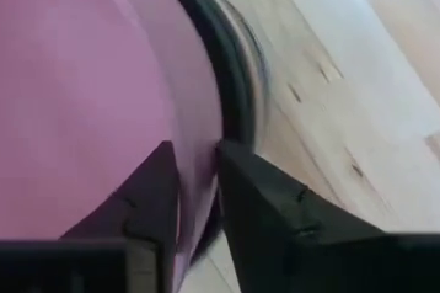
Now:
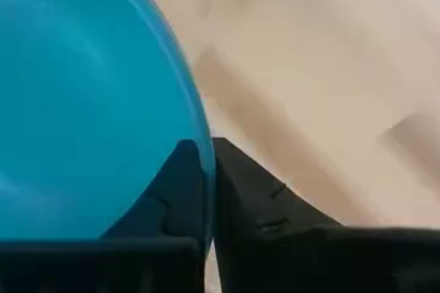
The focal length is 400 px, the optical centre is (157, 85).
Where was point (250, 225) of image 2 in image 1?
on the gripper
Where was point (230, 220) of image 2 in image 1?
on the gripper
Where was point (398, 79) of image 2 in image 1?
out of view
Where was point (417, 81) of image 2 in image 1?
out of view
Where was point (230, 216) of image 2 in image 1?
on the gripper
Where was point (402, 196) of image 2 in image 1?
out of view
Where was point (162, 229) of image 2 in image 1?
on the gripper
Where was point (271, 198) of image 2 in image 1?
on the gripper
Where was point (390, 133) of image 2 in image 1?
out of view
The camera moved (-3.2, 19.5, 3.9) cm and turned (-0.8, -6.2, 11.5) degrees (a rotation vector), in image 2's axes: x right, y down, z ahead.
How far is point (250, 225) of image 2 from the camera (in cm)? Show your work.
Same point in image 1: it moves with the camera, so can't triangulate
Estimated depth: about 6.3 cm
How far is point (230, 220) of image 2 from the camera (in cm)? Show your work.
Same point in image 1: it moves with the camera, so can't triangulate
Estimated depth: about 7.4 cm
